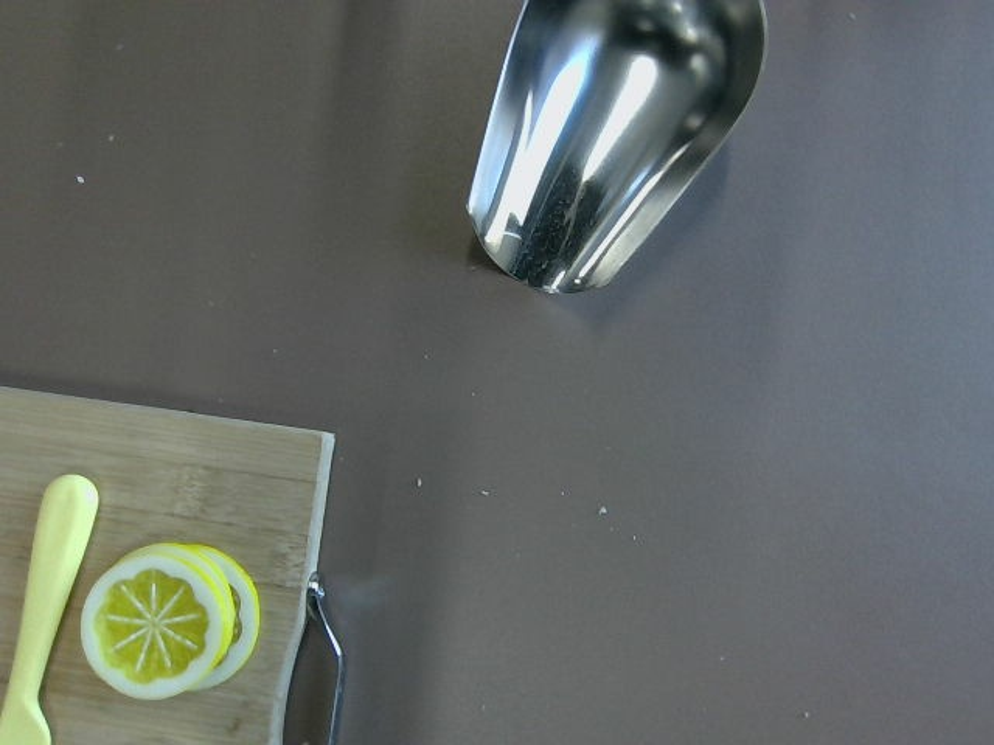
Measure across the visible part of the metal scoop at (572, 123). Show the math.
Real size ≈ 9.0 cm
Edge pixels: (493, 101), (707, 161)
Apparent size = sqrt((707 - 493)^2 + (161 - 101)^2) = 222 px
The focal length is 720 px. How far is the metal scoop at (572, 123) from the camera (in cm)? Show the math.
Distance = focal length * real size / apparent size = 720 * 9.0 / 222 = 29.2 cm
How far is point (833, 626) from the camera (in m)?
0.309
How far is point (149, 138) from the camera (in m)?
0.327
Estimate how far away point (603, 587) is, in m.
0.313
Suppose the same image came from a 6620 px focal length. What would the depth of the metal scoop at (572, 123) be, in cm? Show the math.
Distance = focal length * real size / apparent size = 6620 * 9.0 / 222 = 268.4 cm
